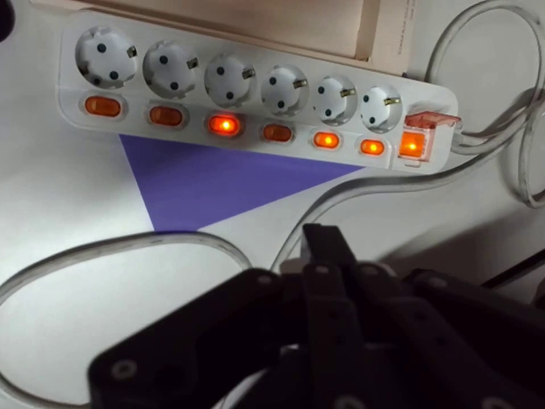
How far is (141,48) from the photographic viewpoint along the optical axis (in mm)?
276

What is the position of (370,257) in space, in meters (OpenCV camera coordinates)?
(0.096, 0.052, 0.414)

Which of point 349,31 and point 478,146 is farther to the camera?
point 478,146

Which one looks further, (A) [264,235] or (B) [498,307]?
(A) [264,235]

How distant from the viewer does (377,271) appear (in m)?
0.131

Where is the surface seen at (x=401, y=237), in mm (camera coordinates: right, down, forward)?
(127, 32, 422)

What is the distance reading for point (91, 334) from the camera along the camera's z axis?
33.5 cm

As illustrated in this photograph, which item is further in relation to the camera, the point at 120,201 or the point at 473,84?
the point at 473,84

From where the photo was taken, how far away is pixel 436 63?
39.2 cm

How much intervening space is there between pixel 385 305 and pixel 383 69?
287mm

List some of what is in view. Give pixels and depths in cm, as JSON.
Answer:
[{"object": "purple sheet", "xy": [223, 181], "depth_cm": 35.0}, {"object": "end switch", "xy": [412, 145], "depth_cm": 35.9}, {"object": "white power strip", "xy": [246, 91], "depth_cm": 31.7}]

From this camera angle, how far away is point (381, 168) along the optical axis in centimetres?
39.4

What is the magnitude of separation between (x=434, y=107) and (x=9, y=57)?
0.330 m

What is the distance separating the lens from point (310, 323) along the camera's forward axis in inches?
3.76

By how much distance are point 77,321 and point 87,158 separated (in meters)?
0.133

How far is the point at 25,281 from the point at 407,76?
370 millimetres

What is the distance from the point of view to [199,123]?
0.982 ft

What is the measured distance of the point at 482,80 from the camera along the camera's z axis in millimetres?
420
